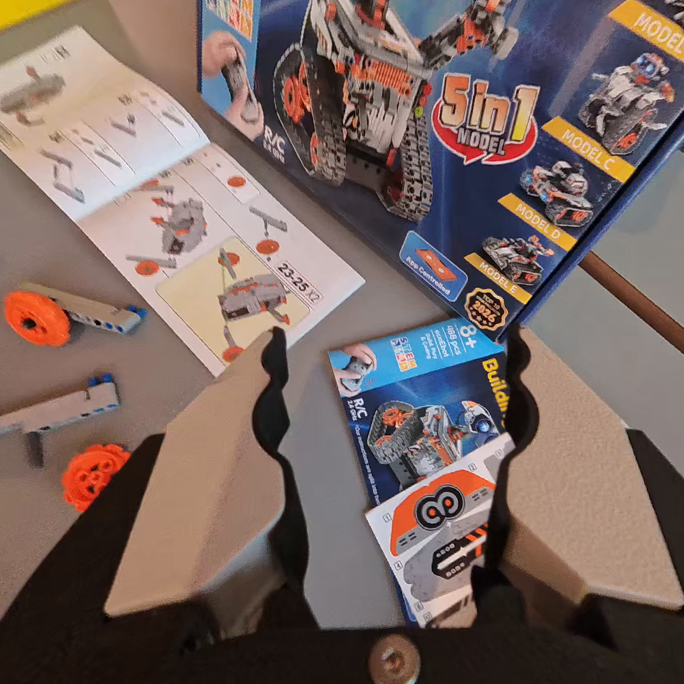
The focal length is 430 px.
Question: What is the distance between the camera and point (191, 470)?
Answer: 3.3 inches

Question: What is the distance between the camera and point (521, 254)?
Answer: 9.5 inches

Question: What is the distance between the camera and point (138, 525)?
Answer: 2.9 inches

Question: What is the distance between the camera and point (124, 280)?
Answer: 13.5 inches

Question: What is the distance between the camera and point (150, 652)?
Answer: 2.2 inches

Question: What is the distance between the camera and point (292, 151)?
Answer: 13.2 inches

Question: Between point (191, 470) and point (561, 519), what's the distance?
Answer: 2.6 inches

